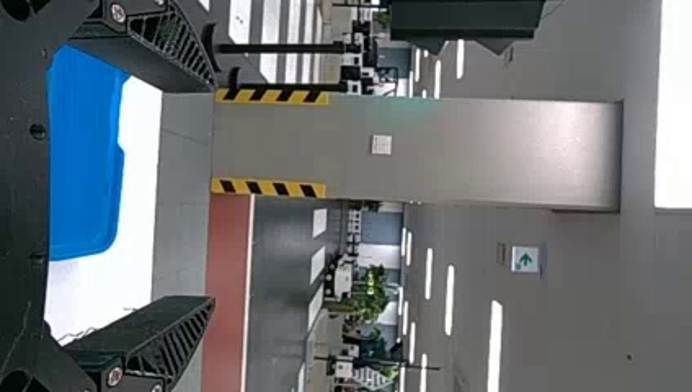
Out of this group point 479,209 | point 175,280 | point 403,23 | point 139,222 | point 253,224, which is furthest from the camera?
point 479,209

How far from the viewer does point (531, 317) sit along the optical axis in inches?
130.23

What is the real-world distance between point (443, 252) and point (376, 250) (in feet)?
20.27

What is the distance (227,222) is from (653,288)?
2.83 m

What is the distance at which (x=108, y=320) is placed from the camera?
0.50 metres

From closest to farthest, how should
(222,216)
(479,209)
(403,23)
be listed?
(403,23) → (222,216) → (479,209)

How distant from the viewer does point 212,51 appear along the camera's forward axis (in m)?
2.34

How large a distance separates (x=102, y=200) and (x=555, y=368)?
11.340ft

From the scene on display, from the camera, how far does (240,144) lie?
240.1 cm

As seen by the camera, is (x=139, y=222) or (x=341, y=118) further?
(x=341, y=118)

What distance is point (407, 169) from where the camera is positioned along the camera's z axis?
7.572 ft

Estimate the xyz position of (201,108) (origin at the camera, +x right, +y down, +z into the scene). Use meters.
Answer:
(-0.929, -0.553, 2.258)

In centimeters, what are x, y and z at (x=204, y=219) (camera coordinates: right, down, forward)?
(-95.4, 16.9, 237.5)

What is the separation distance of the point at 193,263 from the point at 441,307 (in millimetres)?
5811

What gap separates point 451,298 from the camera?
631.1cm

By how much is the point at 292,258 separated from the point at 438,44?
4039 millimetres

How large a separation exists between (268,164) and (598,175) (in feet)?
6.95

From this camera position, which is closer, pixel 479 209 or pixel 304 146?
pixel 304 146

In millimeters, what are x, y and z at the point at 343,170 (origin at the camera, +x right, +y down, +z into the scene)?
(-19, -159, 2341)

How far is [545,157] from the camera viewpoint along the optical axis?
7.341 ft

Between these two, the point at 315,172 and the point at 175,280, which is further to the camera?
the point at 315,172

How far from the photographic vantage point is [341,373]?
8.65 meters

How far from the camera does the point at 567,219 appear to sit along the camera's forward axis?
2789 mm
